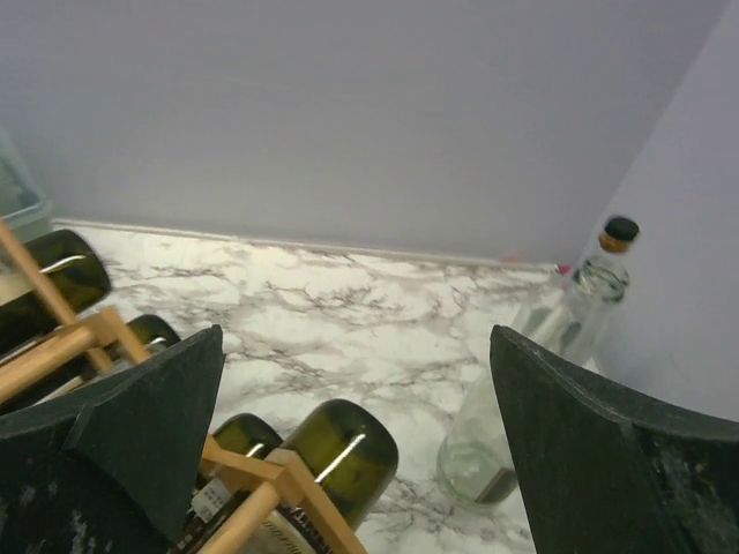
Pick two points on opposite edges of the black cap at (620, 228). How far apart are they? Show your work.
Real span: about 2.7 cm
Edge pixels: (607, 221), (636, 236)
Span in pixels = sqrt((636 - 607)^2 + (236 - 221)^2) = 33 px
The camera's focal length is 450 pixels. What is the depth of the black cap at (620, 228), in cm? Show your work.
Distance from the camera = focal length * real span / span in pixels = 450 * 2.7 / 33 = 36.8 cm
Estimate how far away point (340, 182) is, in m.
0.655
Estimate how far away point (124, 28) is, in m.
0.511
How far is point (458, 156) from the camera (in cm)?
63.0
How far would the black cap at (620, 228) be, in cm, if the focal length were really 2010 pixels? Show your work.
Distance from the camera = focal length * real span / span in pixels = 2010 * 2.7 / 33 = 164.5 cm
